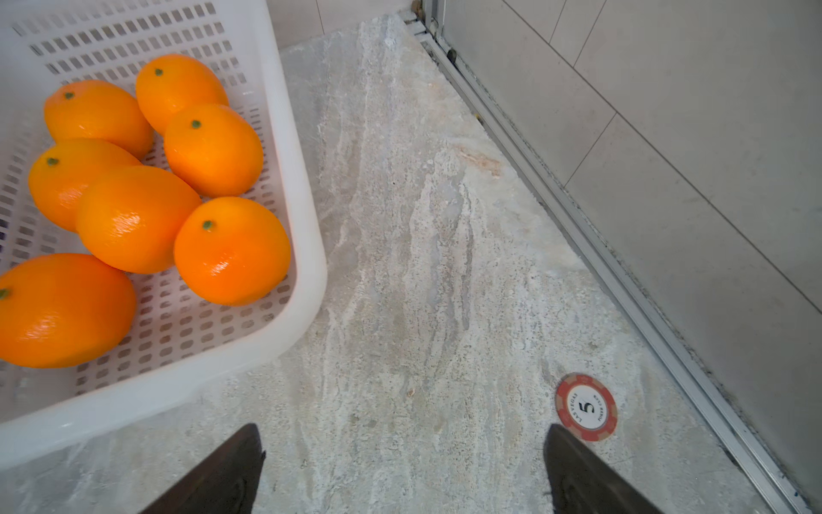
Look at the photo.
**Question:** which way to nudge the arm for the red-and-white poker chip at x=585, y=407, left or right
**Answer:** From what I can see, right.

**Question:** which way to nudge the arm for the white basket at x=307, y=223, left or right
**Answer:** From what I can see, left.

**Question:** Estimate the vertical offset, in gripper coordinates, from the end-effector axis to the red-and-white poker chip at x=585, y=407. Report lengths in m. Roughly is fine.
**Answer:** Move the gripper 0.08 metres down.

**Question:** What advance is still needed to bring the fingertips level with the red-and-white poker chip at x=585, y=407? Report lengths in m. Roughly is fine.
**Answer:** Estimated 0.08 metres.

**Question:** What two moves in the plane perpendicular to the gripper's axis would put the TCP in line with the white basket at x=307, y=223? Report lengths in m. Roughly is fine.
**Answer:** Shift 0.05 metres left and 0.04 metres up.

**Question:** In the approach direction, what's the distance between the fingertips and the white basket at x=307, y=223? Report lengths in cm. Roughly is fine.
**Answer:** Approx. 8 centimetres.

